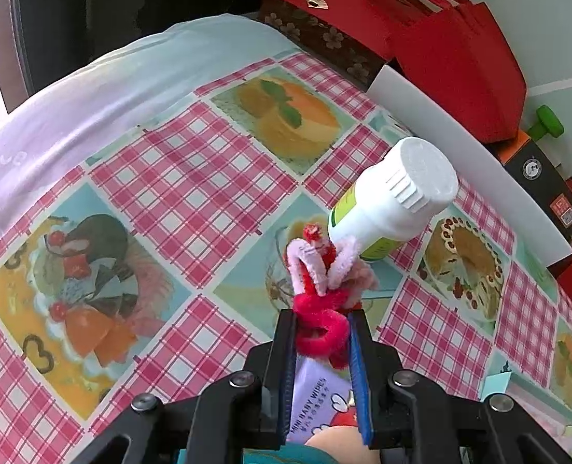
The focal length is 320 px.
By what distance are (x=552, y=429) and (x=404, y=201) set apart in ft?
1.125

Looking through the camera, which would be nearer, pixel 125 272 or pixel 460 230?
pixel 125 272

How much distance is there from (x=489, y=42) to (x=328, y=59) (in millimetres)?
291

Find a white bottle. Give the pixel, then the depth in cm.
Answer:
(392, 198), 18.0 cm

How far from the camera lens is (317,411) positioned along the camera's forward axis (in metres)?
0.172

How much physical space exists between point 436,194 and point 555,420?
0.336 m

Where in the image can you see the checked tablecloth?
(185, 172)

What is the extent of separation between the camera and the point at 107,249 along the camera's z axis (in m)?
0.186

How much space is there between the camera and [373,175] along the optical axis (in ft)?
0.636

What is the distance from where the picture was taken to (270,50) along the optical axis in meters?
0.341

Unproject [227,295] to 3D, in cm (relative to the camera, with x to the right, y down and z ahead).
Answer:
(-3.9, 4.2, 20.4)

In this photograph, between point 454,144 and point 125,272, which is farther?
point 454,144

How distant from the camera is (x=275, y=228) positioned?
0.238 metres

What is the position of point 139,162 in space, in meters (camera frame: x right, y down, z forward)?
(-0.112, -0.052, 0.220)

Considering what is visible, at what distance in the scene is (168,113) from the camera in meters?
0.250

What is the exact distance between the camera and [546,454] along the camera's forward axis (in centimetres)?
3.5

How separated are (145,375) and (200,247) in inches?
3.64

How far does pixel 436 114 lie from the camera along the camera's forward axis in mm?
366

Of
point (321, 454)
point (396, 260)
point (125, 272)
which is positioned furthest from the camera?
point (396, 260)
